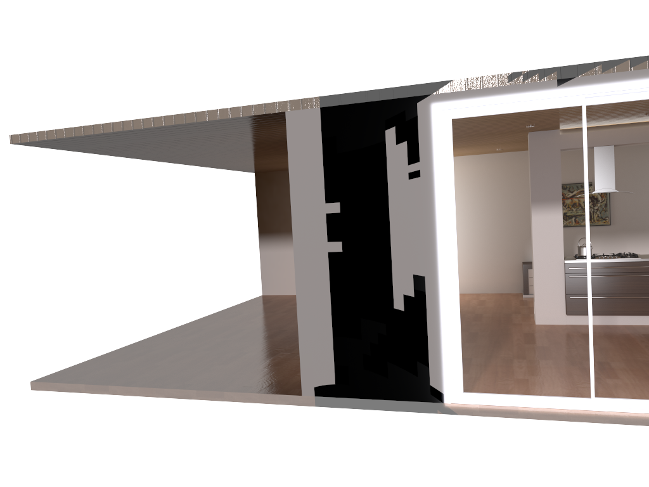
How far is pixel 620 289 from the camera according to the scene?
7.52 m

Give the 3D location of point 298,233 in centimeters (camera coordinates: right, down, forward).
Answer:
(-24, -9, 529)

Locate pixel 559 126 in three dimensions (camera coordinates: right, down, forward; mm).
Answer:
(3085, -1536, 7383)

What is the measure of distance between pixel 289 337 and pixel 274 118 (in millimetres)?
3536

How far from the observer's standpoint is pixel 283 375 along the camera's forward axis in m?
6.10

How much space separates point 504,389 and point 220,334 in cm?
458

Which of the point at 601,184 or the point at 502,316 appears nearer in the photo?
the point at 601,184

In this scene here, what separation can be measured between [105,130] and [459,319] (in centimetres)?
405

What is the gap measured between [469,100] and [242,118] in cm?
215

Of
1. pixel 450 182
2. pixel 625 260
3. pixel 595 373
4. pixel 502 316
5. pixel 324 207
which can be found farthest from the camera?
pixel 502 316

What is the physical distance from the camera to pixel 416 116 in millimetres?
4875

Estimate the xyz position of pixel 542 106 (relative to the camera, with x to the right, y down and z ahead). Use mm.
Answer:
(1781, -1114, 4585)

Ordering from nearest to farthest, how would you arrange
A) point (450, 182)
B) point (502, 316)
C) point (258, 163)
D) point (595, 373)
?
1. point (450, 182)
2. point (595, 373)
3. point (502, 316)
4. point (258, 163)

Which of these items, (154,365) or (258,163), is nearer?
(154,365)

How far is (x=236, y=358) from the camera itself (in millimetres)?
6964

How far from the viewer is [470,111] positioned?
4764 millimetres

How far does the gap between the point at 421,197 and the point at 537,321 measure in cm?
402

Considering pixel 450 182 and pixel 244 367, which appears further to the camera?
pixel 244 367

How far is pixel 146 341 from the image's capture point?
27.1 ft

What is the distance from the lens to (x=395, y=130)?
4.94m

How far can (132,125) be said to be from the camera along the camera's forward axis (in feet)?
19.0

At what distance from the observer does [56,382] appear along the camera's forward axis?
635 centimetres

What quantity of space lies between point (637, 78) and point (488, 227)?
21.9ft
